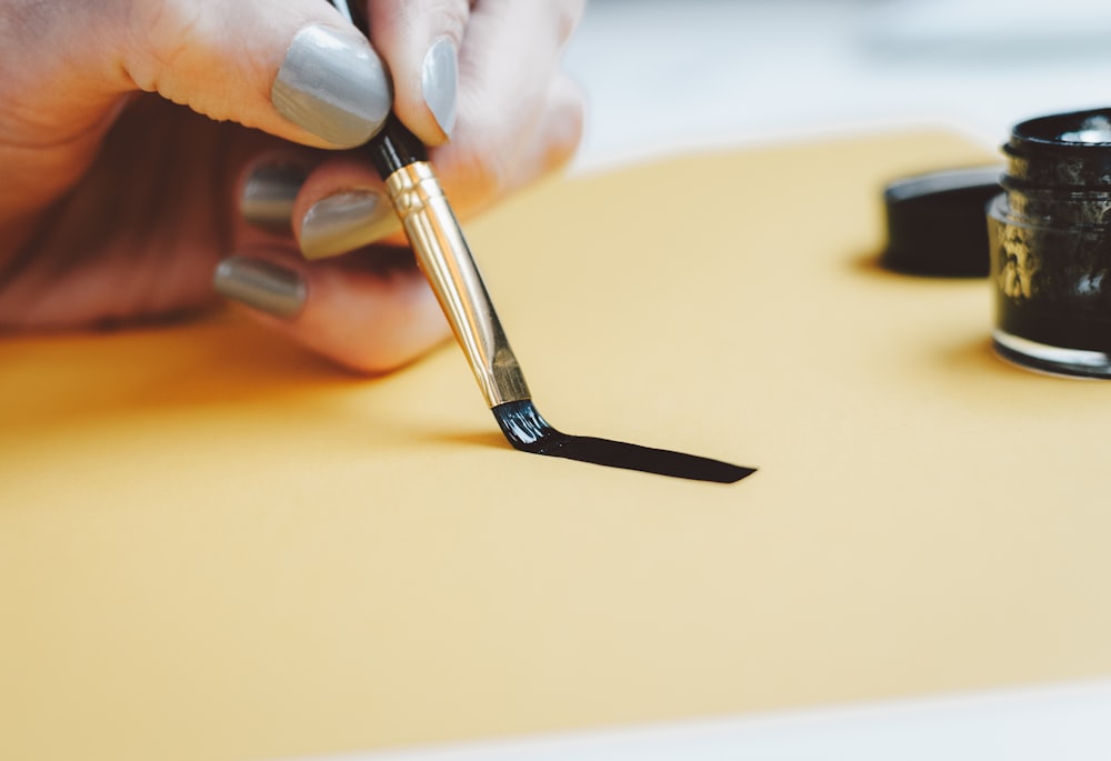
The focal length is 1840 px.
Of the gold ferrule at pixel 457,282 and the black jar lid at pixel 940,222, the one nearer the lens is the gold ferrule.
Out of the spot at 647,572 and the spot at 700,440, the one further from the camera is the spot at 700,440.
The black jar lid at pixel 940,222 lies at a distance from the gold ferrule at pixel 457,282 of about three inches.
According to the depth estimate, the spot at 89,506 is nine inches from the camera.
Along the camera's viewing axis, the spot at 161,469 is nine inches out.
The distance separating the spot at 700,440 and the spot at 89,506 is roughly three inches.
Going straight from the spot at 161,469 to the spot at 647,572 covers three inches.
